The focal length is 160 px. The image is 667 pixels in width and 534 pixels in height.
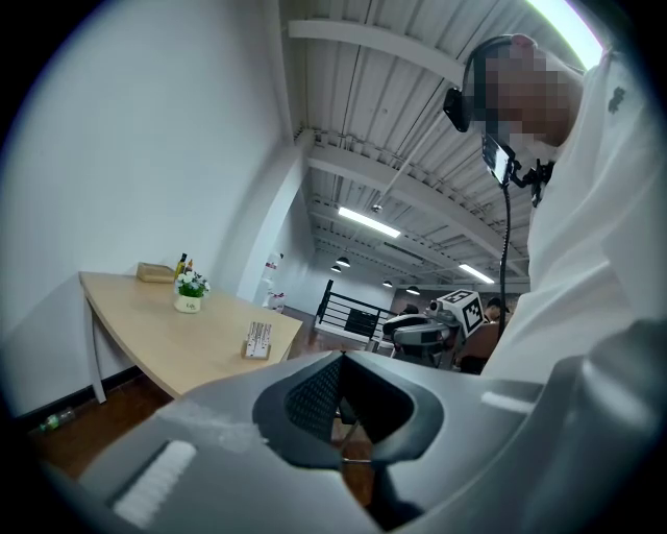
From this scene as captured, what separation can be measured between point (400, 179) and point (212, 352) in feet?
8.48

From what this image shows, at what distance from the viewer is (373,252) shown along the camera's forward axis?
4537 mm

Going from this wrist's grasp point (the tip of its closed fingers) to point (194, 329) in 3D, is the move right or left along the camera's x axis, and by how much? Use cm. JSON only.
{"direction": "left", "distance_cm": 56.9}

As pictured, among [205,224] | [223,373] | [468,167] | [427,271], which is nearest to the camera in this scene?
[223,373]

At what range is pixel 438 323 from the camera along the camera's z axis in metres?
0.26

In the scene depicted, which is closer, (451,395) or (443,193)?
(451,395)

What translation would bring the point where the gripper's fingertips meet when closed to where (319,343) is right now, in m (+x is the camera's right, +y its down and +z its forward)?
(-0.408, 1.614, 3.210)

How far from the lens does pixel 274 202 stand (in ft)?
5.32

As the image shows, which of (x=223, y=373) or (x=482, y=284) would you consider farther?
(x=482, y=284)

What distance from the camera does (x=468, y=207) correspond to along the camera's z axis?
2.04m

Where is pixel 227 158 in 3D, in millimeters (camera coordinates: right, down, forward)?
(-884, -898, 966)

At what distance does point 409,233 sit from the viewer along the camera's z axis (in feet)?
11.59

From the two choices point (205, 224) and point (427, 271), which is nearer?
point (205, 224)

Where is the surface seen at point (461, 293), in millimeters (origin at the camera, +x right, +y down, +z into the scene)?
(251, 50, 270)

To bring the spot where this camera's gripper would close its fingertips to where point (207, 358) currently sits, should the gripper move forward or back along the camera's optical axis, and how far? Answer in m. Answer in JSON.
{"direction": "forward", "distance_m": 0.259}

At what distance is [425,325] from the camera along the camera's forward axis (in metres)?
0.26

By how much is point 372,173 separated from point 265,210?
1.49 m

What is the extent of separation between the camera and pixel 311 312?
443.4 centimetres

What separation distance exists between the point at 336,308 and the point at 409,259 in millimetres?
2536

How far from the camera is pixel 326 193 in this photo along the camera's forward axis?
325.3cm

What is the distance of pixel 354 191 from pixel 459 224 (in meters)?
1.94

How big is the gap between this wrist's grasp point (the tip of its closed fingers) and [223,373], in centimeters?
47.7

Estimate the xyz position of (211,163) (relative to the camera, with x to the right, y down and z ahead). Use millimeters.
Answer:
(-922, -775, 841)

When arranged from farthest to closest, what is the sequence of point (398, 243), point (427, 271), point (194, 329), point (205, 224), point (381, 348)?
point (427, 271)
point (398, 243)
point (381, 348)
point (205, 224)
point (194, 329)

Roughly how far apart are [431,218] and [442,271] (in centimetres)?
241.0

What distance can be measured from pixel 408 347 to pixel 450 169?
2398 mm

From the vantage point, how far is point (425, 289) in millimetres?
4758
